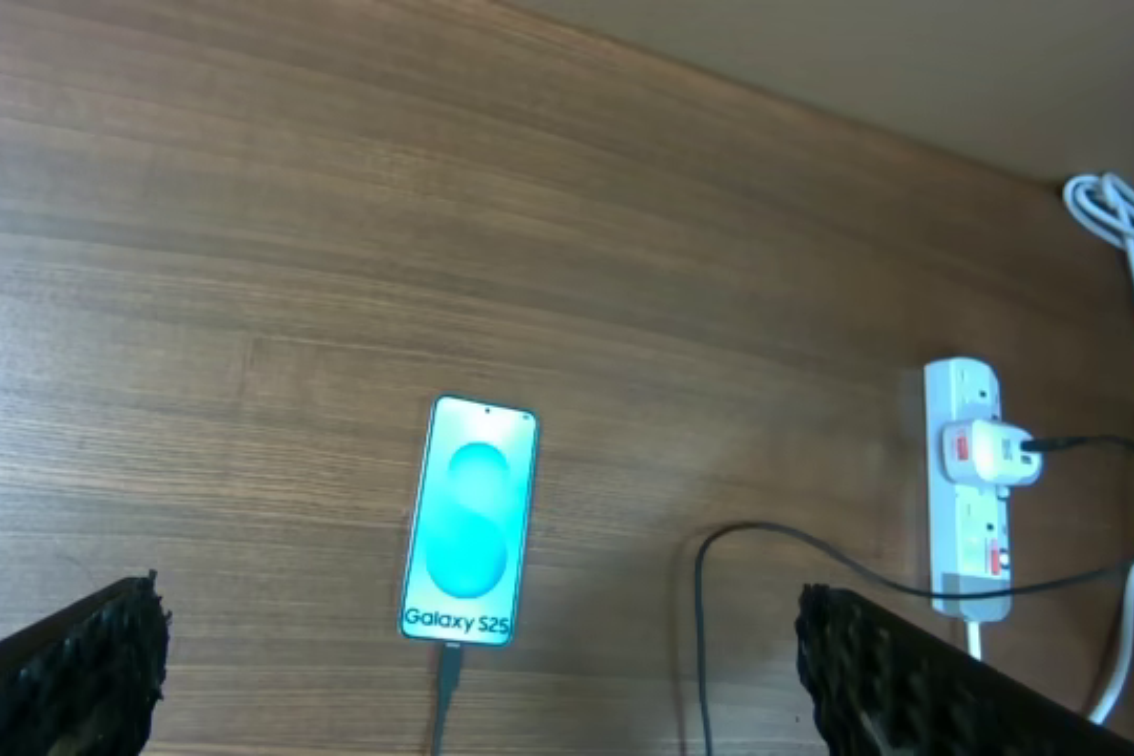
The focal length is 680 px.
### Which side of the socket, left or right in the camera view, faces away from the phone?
Right

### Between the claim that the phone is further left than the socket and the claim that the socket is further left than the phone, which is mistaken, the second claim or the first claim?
The second claim

